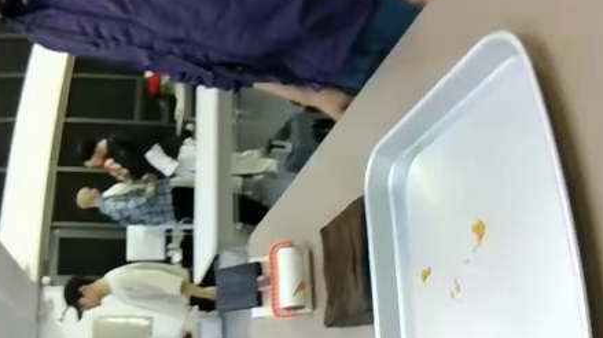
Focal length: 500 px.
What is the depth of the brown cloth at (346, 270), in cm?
71.6
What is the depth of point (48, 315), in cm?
576.9
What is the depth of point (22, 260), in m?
5.420
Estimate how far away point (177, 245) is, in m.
5.108
